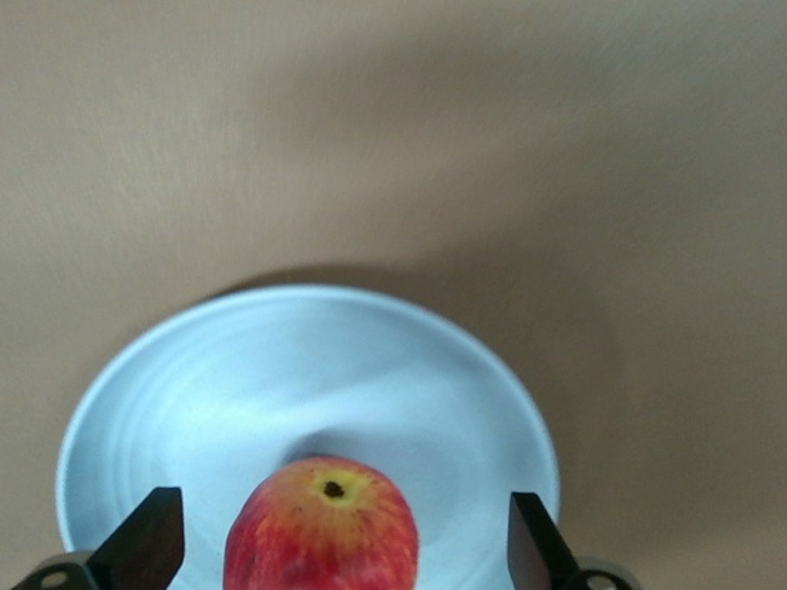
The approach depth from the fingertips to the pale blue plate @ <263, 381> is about 0.059m.
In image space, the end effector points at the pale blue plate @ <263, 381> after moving up.
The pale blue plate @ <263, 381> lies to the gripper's left.
